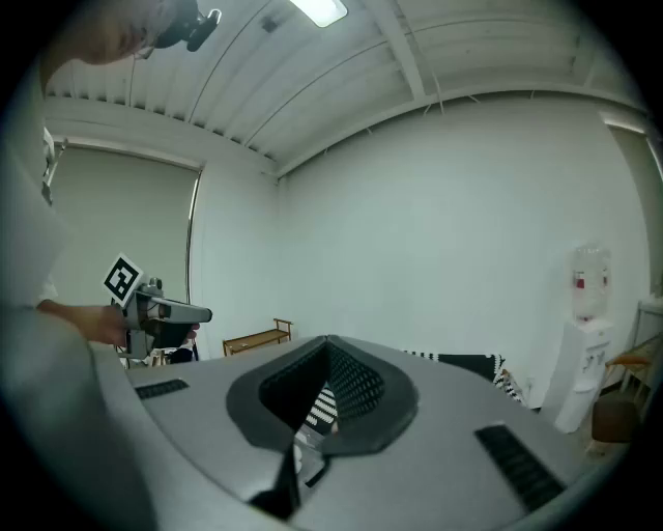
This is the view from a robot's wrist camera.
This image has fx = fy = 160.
far object the spot at pixel <413, 330> vs the spot at pixel <464, 306>	the spot at pixel <413, 330>
the spot at pixel <244, 244> distance from the spot at pixel <265, 159>	1.32 meters
the spot at pixel <401, 254> observed depth	1.15 meters
the spot at pixel <413, 330> ↔ the spot at pixel <464, 306> distance	0.41 meters
the spot at pixel <205, 190> depth (from camera)	1.35 meters
